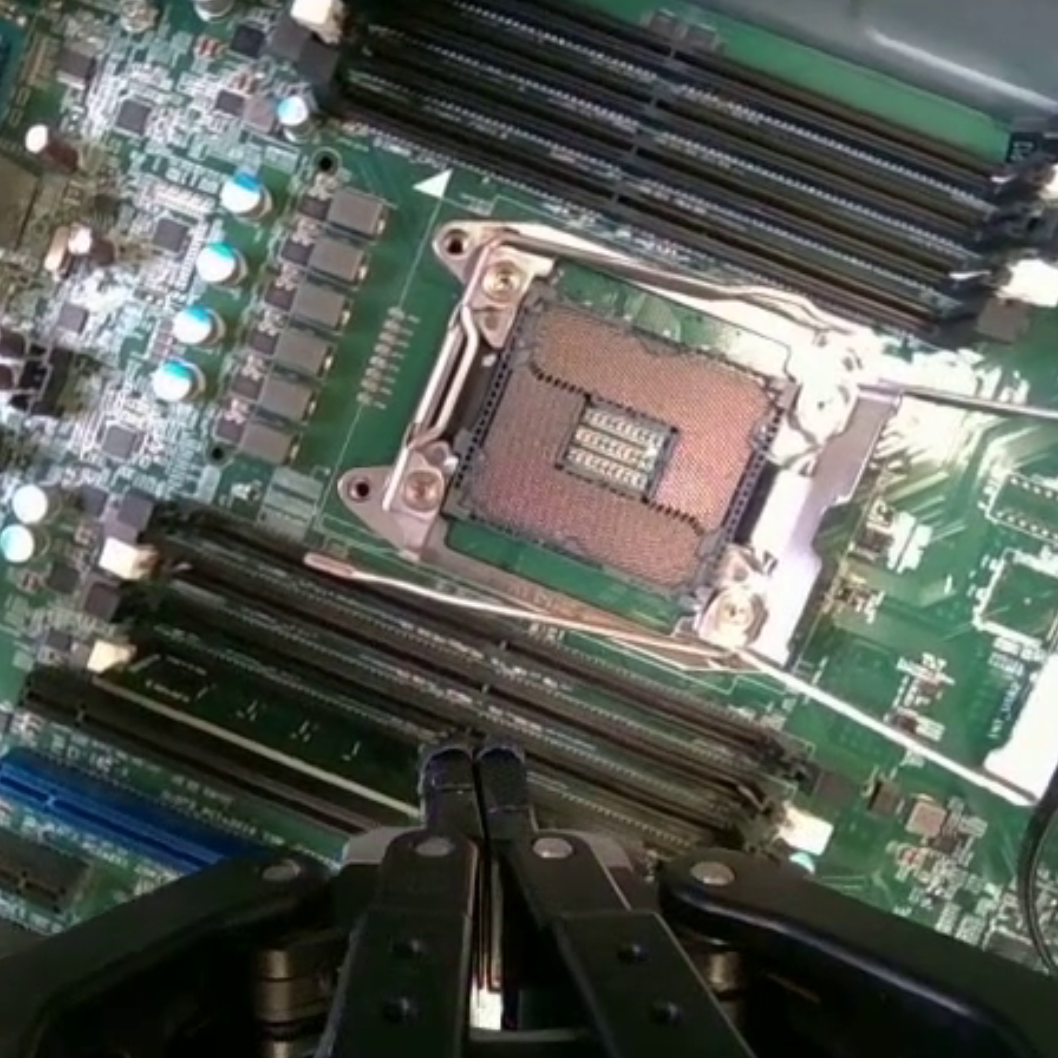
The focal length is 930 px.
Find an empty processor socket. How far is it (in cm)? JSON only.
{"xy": [634, 440], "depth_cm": 19.8}
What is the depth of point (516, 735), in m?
0.20
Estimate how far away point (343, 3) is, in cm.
18.3
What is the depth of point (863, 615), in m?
0.20
